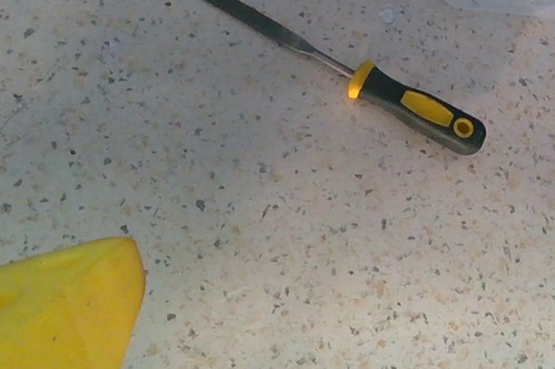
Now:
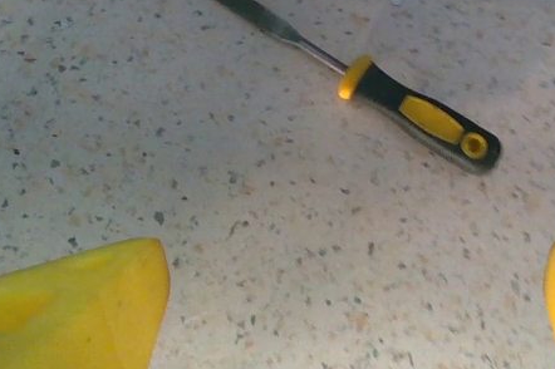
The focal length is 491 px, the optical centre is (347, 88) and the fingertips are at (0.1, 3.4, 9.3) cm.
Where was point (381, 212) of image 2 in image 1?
[389, 193]
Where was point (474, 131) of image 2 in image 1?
[462, 116]
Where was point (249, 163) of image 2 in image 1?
[275, 155]
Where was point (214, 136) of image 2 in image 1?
[244, 133]
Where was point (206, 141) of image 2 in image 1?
[238, 137]
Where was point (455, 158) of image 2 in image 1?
[448, 140]
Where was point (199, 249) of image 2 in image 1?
[236, 230]
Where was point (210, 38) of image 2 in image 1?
[237, 52]
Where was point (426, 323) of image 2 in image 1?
[436, 286]
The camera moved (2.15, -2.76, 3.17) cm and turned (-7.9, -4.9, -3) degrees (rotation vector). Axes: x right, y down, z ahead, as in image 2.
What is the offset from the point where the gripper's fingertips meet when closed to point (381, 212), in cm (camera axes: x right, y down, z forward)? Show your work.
Match in image 1: (389, 193)
Lens distortion: small
With the camera's turn undone = (389, 193) rotated by (7.9, 4.9, 3) degrees = (427, 128)
Parallax in y = 128 − 212 = -84 px
Pixels from centre = 128 − 88 = 40 px
Depth = (focal length × move down − pixels from centre × move ahead) ÷ parallax = (491 × (-2.76) − 40 × 3.17) ÷ (-84) = (-1355.16 − 126.8) ÷ (-84) = -1481.96 ÷ (-84) = 17.6 cm
Right of the camera = (x − centre x) × depth ÷ focal length = (381 − 347) × 17.6 ÷ 491 = 1.2 cm
Down from the camera = (y − centre y) × depth ÷ focal length = (212 − 88) × 17.6 ÷ 491 = 4.4 cm
From the fingertips = (right, down, depth) − fingertips = (1.2, 4.4, 17.6) − (0.1, 3.4, 9.3) = (1.1, 1.0, 8.3) cm
Between the fingers? no
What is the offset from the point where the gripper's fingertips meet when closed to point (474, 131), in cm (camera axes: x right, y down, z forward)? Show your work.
Match in image 1: (462, 116)
Lens distortion: small
With the camera's turn undone = (462, 116) rotated by (7.9, 4.9, 3) degrees = (508, 55)
Parallax in y = 55 − 131 = -76 px
Pixels from centre = 55 − 88 = -33 px
Depth = (focal length × move down − pixels from centre × move ahead) ÷ parallax = (491 × (-2.76) − (-33) × 3.17) ÷ (-76) = (-1355.16 − (-104.61)) ÷ (-76) = -1250.55 ÷ (-76) = 16.5 cm
Right of the camera = (x − centre x) × depth ÷ focal length = (474 − 347) × 16.5 ÷ 491 = 4.3 cm
Down from the camera = (y − centre y) × depth ÷ focal length = (131 − 88) × 16.5 ÷ 491 = 1.4 cm
From the fingertips = (right, down, depth) − fingertips = (4.3, 1.4, 16.5) − (0.1, 3.4, 9.3) = (4.2, -2.0, 7.2) cm
Between the fingers? no
